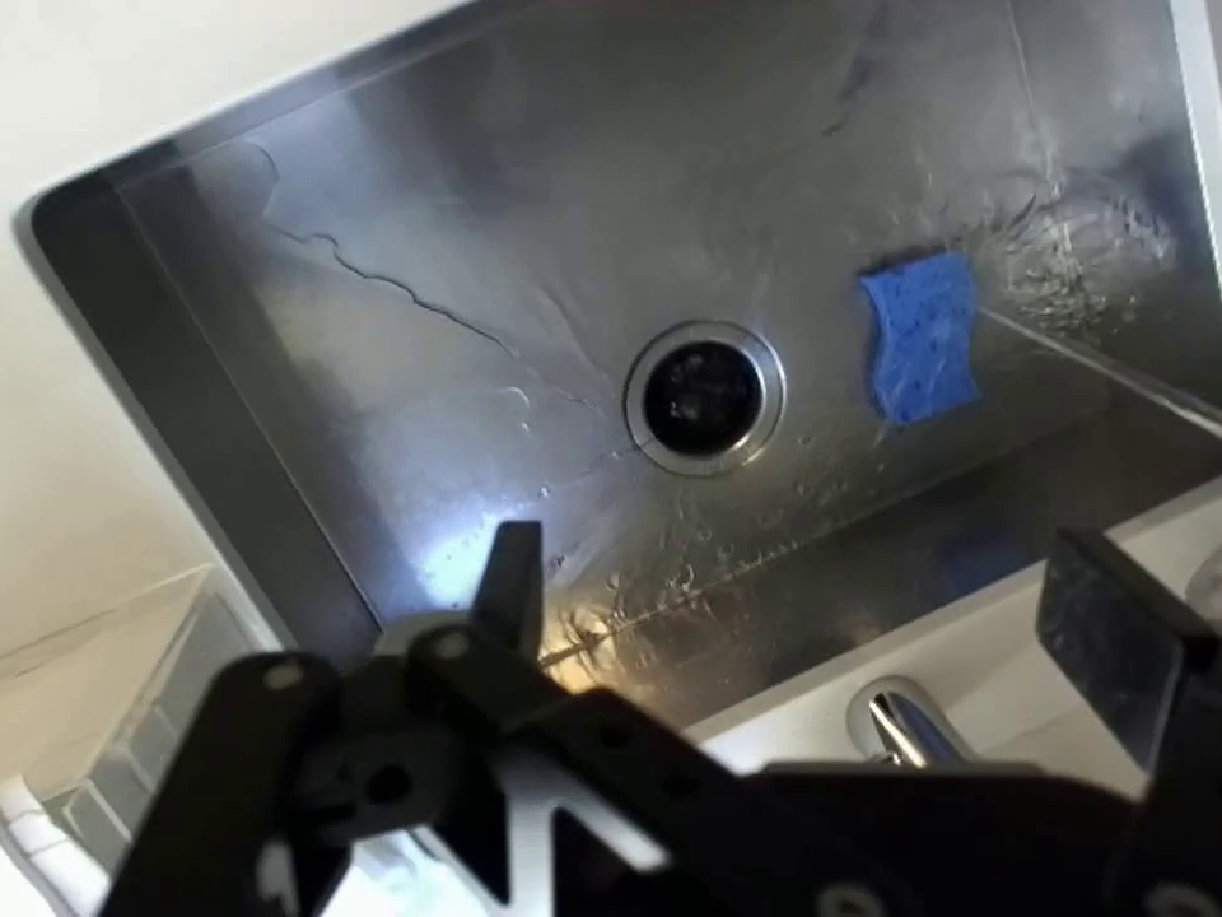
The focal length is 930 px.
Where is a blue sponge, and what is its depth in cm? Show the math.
Location: (922, 291)
Edge pixels: (914, 261), (933, 416)
Size in the image = √((933 − 914)² + (416 − 261)²) = 156 px
True size ≈ 11.1 cm
Distance = focal length × true size ÷ size in the image = 930 × 11.1 ÷ 156 = 66.2 cm
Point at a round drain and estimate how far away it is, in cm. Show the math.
Location: (707, 377)
Edge pixels: (625, 399), (783, 399)
Size in the image = 783 − 625 = 158 px
True size ≈ 11.5 cm
Distance = focal length × true size ÷ size in the image = 930 × 11.5 ÷ 158 = 67.7 cm
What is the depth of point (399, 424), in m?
0.641
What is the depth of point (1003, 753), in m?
0.576
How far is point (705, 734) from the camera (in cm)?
55.5
